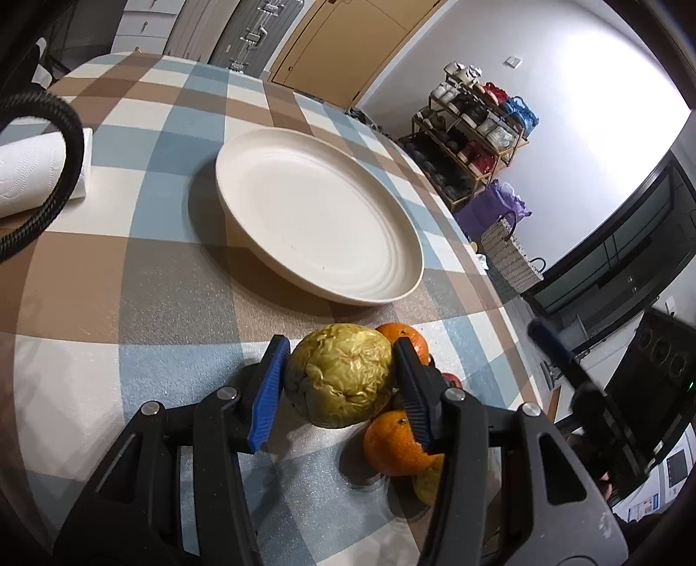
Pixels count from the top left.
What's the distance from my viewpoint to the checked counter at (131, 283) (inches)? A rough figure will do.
about 5 inches
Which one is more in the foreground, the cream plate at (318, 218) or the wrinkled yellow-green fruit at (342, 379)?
the wrinkled yellow-green fruit
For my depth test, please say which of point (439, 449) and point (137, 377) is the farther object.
point (137, 377)
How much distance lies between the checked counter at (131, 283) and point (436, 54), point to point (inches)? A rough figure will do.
about 124 inches
